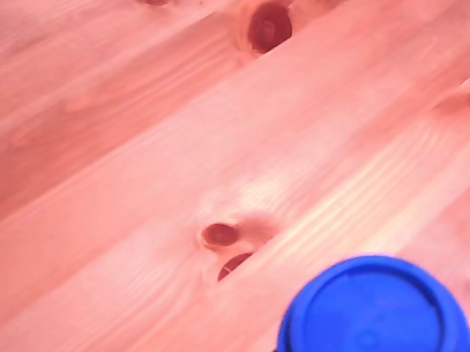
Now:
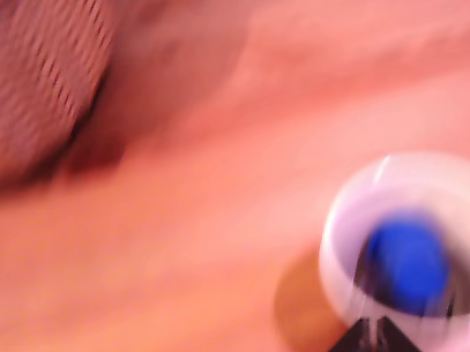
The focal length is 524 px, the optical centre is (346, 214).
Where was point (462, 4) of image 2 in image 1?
[26, 87]
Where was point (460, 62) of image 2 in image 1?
[27, 184]
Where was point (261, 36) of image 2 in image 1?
out of view
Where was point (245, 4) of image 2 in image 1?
out of view
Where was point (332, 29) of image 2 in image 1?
out of view
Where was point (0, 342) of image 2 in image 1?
out of view
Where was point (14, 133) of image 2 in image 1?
out of view
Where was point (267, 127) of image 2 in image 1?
out of view
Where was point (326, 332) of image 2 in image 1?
out of view
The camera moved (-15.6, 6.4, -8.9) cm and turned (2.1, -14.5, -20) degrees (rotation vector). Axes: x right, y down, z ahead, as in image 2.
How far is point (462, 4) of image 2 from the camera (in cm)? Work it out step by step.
In image 1: (26, 87)
Lens distortion: small
With the camera's turn undone = (26, 87) rotated by (-2.1, 14.5, 20) degrees = (237, 49)
Disparity in x = 237 - 462 = -225 px
Pixels from centre = 237 - 346 = -109 px
Depth = (focal length * move right - pixels from centre * move ahead) / disparity = (524 * (-15.6) - (-109) * (-8.9)) / (-225) = (-8174.4 - 970.1) / (-225) = -9144.5 / (-225) = 40.6 cm
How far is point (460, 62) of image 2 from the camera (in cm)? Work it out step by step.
In image 1: (27, 184)
Lens distortion: small
With the camera's turn undone = (27, 184) rotated by (-2.1, 14.5, 20) degrees = (208, 131)
Disparity in x = 208 - 460 = -252 px
Pixels from centre = 208 - 346 = -138 px
Depth = (focal length * move right - pixels from centre * move ahead) / disparity = (524 * (-15.6) - (-138) * (-8.9)) / (-252) = (-8174.4 - 1228.2) / (-252) = -9402.6 / (-252) = 37.3 cm
